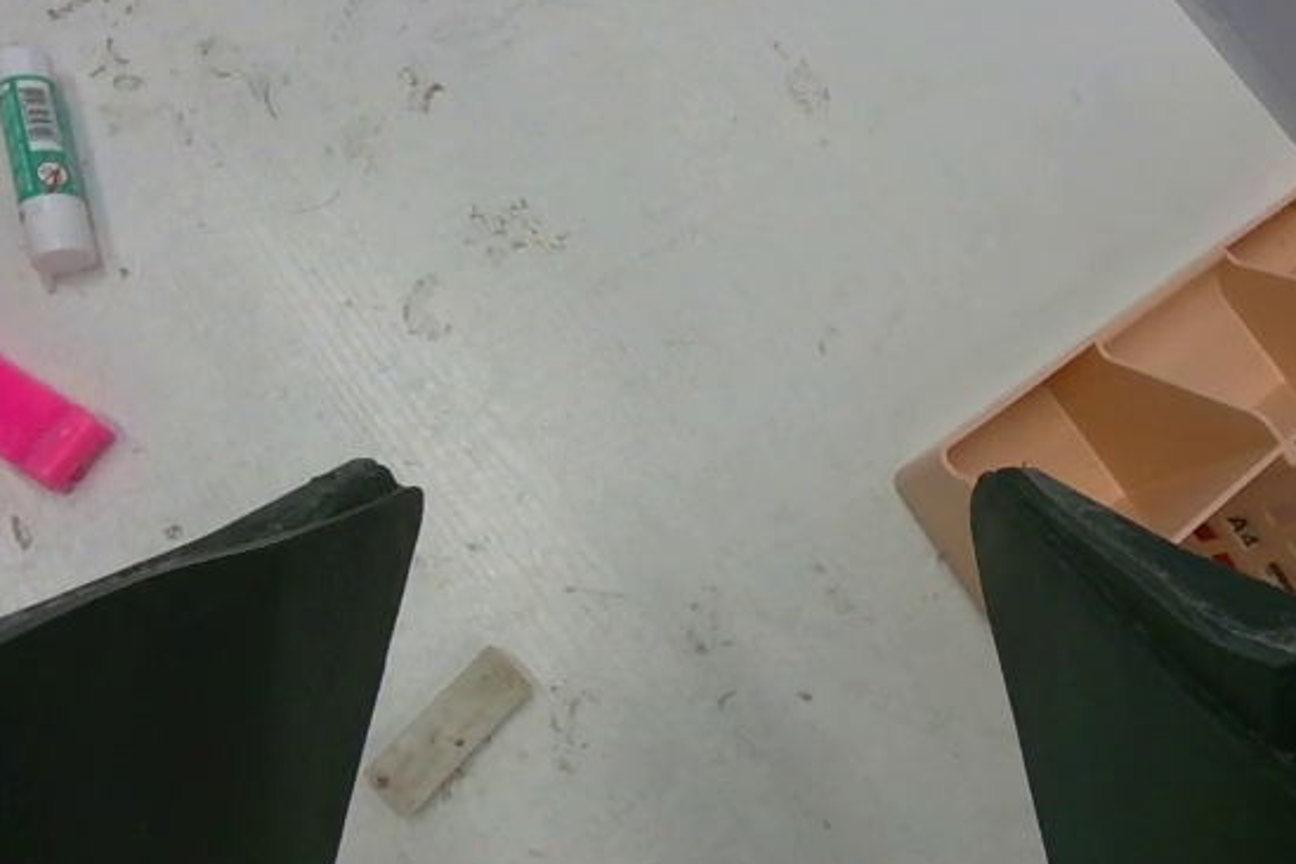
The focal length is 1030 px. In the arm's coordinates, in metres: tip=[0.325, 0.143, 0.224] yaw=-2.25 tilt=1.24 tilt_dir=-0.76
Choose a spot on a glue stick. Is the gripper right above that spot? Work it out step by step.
Glue stick: pixel (60, 246)
Going straight down, the gripper lands at: (555, 639)
Gap right in the image ~ -0.172 m
Gap up in the image ~ 0.121 m
Image right, in the arm's axes = (cos(yaw), sin(yaw)) = (cos(-2.25), sin(-2.25)) = (-0.628, -0.778)
Image up, in the arm's axes = (-sin(yaw), cos(yaw)) = (0.778, -0.628)
Move = gap right * image right + gap up * image up = -0.172 * (-0.628, -0.778) + 0.121 * (0.778, -0.628) = (0.202, 0.058) m
Goal = tip + move = (0.325, 0.143) + (0.202, 0.058) = (0.527, 0.201) m
Length of the move = sqrt(0.202**2 + 0.058**2) = 0.210 m
Lined up (within 0.02 m)? 0.210 >= 0.02, so no
